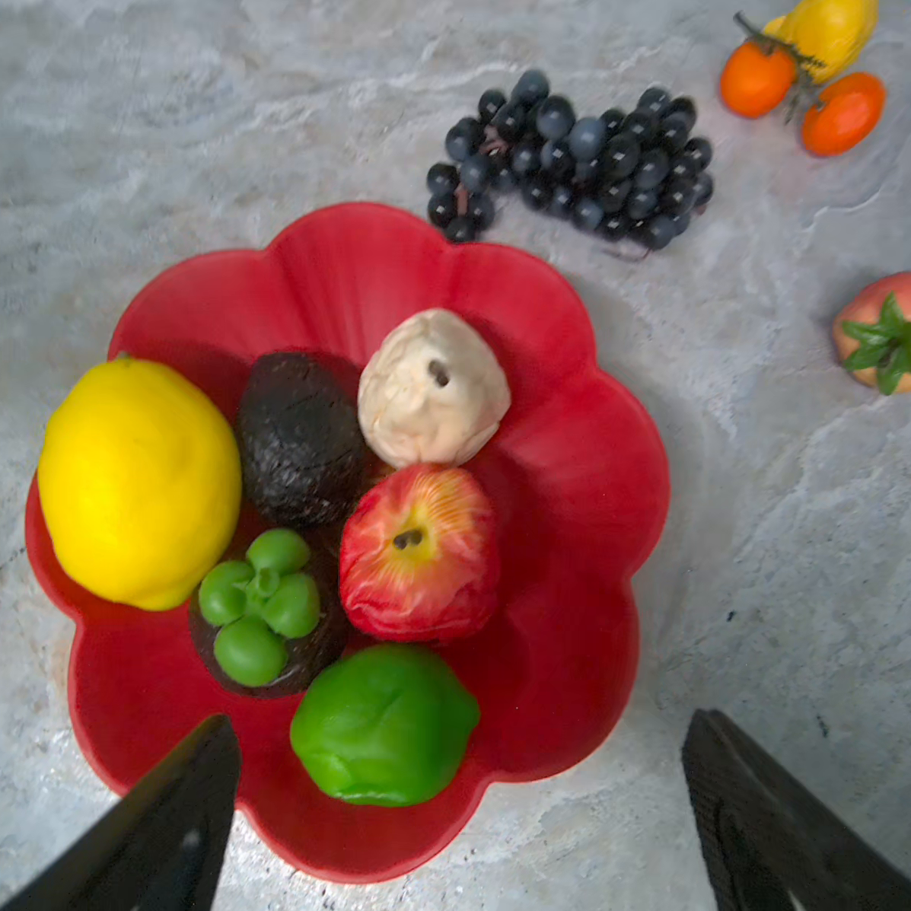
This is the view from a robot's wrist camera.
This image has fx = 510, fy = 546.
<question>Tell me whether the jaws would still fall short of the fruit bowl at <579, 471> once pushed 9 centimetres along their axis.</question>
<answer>Yes</answer>
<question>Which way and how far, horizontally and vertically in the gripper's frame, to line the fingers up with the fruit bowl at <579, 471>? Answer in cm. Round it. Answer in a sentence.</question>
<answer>The sideways and vertical offset from the gripper's axis to the fruit bowl at <579, 471> is 6 centimetres right and 3 centimetres down.</answer>
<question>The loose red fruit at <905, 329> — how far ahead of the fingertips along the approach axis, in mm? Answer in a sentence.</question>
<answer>Along the tool axis, the loose red fruit at <905, 329> sits beyond the tool tip by 191 millimetres.</answer>
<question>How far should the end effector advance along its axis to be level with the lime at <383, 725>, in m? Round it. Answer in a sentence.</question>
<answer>In the pointing direction, the distance still to close between the jaws and the lime at <383, 725> is 0.05 metres.</answer>
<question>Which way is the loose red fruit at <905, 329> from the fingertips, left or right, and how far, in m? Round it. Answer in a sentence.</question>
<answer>Measured sideways from the fingers, the position of the loose red fruit at <905, 329> is 0.22 metres right.</answer>
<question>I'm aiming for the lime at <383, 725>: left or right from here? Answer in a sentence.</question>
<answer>Relative to the gripper, the lime at <383, 725> is on the left.</answer>
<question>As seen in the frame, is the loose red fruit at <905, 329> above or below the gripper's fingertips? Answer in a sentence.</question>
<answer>In the frame, the loose red fruit at <905, 329> is above the gripper's fingertips.</answer>
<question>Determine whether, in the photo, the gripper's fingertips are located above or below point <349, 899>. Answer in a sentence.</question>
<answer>In the photo, the gripper's fingertips are above point <349, 899>.</answer>
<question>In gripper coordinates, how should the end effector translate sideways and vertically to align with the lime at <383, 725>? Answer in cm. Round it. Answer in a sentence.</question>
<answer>In the tool frame, pointing the fingers straight at the lime at <383, 725> calls for a shift of 2 centimetres left and 7 centimetres down.</answer>
